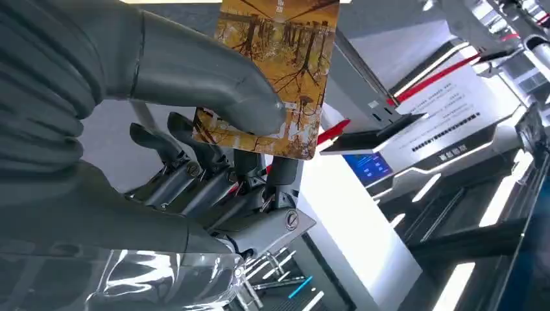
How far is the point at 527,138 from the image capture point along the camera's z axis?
3.942m

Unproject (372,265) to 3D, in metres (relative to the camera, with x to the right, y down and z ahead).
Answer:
(1.147, 1.284, 3.301)

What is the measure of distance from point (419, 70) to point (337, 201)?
3.431 m

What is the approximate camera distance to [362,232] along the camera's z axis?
3.454 metres

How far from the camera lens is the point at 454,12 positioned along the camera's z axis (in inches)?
109.66

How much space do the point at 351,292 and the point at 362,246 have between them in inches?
23.21

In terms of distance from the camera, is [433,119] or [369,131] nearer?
[369,131]

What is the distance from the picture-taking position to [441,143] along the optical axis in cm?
549.0

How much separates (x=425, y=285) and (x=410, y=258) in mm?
378

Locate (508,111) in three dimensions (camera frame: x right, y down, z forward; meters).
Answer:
(4.149, -0.837, 4.944)

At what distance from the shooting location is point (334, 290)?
3674 mm

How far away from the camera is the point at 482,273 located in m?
2.620

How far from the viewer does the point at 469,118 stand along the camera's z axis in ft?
17.170

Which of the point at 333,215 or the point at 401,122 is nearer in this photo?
the point at 401,122

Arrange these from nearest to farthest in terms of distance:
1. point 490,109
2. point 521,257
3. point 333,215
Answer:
point 521,257 < point 333,215 < point 490,109

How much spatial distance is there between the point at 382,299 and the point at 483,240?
4.258ft

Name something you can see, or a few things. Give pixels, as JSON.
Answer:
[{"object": "glossy card", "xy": [279, 71]}]

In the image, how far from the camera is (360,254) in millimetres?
3313
